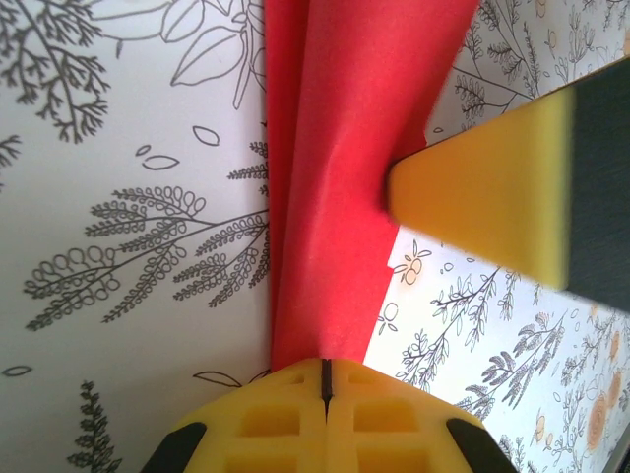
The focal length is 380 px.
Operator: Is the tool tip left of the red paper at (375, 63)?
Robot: yes
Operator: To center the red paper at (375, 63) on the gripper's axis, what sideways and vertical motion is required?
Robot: The sideways and vertical offset from the gripper's axis to the red paper at (375, 63) is 1 cm to the right and 7 cm up.
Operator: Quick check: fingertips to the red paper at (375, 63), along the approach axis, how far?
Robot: The gripper's remaining advance to be level with the red paper at (375, 63) is 2 cm.
